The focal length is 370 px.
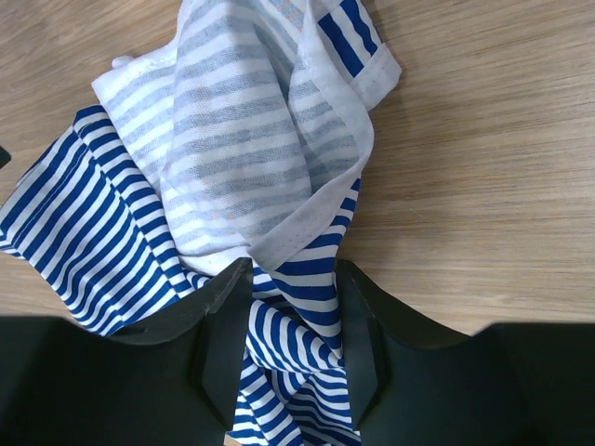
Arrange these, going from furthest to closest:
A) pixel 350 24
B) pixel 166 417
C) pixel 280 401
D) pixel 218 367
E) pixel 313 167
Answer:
1. pixel 280 401
2. pixel 313 167
3. pixel 350 24
4. pixel 218 367
5. pixel 166 417

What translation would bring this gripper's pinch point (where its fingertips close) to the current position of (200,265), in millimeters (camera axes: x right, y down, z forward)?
(-49, 4, 42)

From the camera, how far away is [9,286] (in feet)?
1.320

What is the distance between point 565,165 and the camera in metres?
0.125

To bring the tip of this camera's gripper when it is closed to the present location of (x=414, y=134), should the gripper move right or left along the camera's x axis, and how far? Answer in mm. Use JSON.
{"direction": "right", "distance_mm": 48}

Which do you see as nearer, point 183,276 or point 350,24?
point 350,24

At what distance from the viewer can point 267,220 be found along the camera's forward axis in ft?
0.456

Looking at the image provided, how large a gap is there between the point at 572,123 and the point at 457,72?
0.041 metres

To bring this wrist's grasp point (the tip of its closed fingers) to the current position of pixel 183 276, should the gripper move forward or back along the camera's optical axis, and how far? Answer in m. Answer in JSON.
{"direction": "forward", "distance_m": 0.050}

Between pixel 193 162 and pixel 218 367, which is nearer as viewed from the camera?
pixel 218 367

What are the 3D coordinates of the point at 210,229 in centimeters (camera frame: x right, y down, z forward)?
(-4.1, 0.3, 16.9)

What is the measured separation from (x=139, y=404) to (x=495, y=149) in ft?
0.446

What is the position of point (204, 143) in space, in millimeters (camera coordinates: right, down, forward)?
(-35, -29, 135)

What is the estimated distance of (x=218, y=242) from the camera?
0.577ft

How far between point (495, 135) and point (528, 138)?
0.011m

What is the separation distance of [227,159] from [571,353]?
12.0 centimetres

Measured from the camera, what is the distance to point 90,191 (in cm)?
21.9

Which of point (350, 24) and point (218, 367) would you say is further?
point (350, 24)

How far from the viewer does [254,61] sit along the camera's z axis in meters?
0.128

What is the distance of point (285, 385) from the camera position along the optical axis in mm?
214

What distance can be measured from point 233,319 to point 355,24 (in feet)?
0.342

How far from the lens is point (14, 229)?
0.218 meters

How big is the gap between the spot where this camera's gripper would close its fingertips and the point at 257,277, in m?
0.026

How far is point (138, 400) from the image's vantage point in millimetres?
53

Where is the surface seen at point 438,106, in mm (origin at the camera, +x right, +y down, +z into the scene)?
(52, -44, 136)

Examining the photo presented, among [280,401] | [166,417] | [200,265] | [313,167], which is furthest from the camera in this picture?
[280,401]

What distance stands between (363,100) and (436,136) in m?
0.033
